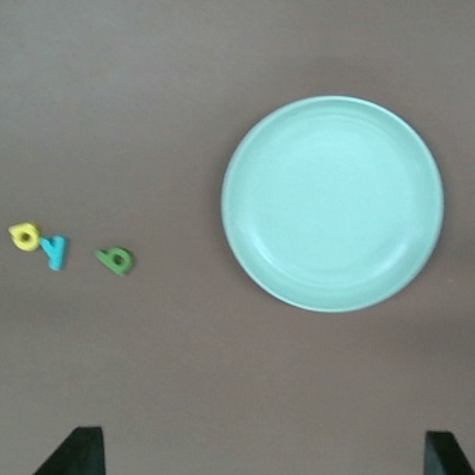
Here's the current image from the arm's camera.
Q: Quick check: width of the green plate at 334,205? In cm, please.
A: 19.9 centimetres
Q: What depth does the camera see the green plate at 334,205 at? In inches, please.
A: 20.3 inches
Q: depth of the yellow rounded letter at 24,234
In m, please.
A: 0.535 metres
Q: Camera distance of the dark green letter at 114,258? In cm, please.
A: 53.9 centimetres
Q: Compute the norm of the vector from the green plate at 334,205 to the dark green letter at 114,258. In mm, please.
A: 223 millimetres
